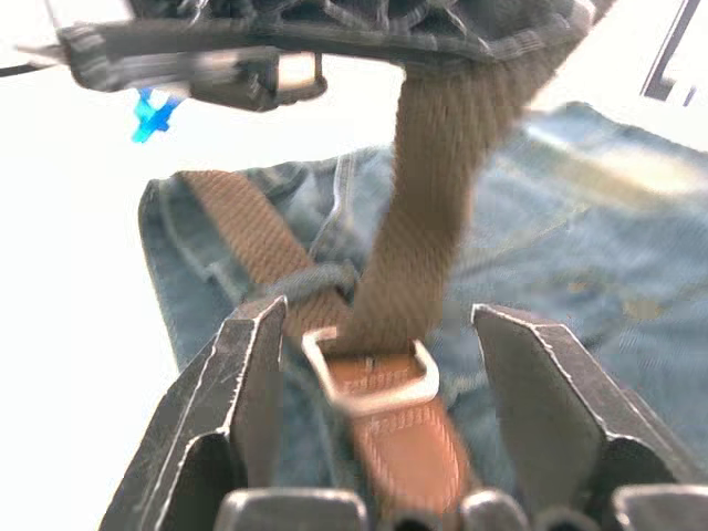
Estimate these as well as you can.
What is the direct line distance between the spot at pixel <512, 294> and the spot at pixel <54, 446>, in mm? Roughly 194 millimetres
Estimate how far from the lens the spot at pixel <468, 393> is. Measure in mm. Roughly 157 millimetres
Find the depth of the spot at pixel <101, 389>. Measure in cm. Roughly 16.2 centimetres
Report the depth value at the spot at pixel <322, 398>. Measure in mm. Roughly 150 millimetres
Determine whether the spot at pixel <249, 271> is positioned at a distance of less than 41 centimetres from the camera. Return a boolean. True
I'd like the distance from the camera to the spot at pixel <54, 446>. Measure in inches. Roughly 5.7 inches
